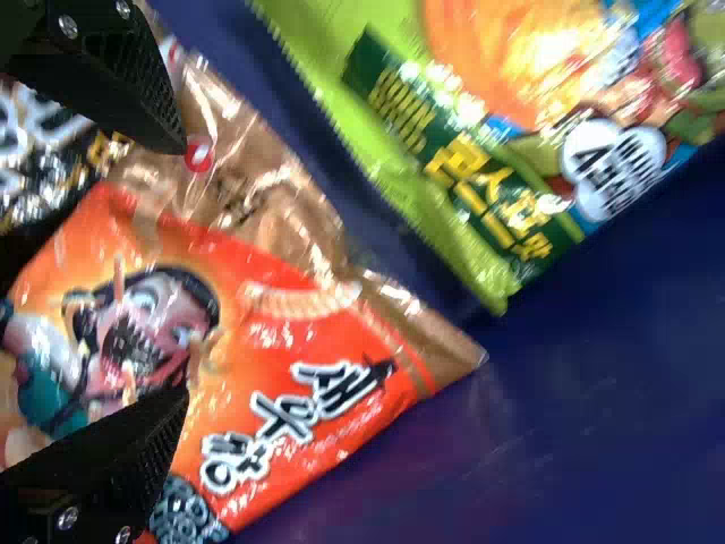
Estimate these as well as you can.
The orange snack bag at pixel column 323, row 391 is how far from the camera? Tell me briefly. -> Estimated at 195mm.
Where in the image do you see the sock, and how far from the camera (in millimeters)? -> I can't spot any sock.
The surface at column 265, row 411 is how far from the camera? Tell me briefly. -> Depth: 194mm.
